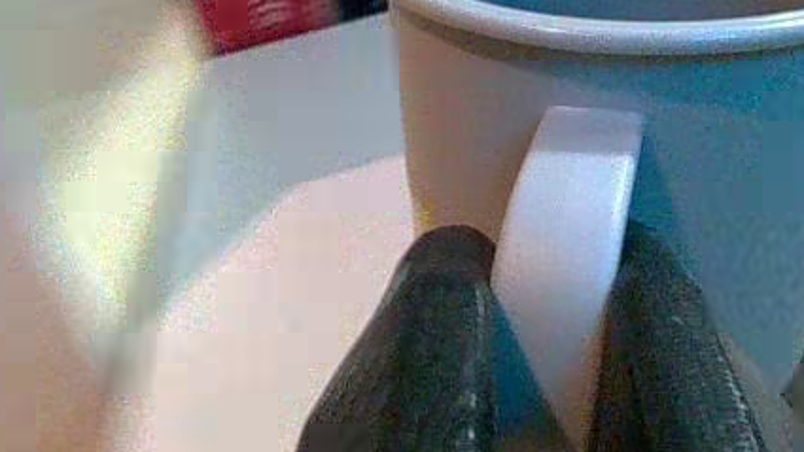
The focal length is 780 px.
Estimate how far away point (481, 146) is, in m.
0.105
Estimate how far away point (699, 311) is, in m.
0.072
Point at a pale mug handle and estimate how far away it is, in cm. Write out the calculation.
Position in the image: (566, 210)
Edges: (495, 267), (610, 288)
Size in the image = √((610 − 495)² + (288 − 267)²) = 117 px
Physical size ≈ 1.2 cm
Depth = focal length × physical size / size in the image = 780 × 1.2 / 117 = 8.0 cm
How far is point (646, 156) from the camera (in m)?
0.096
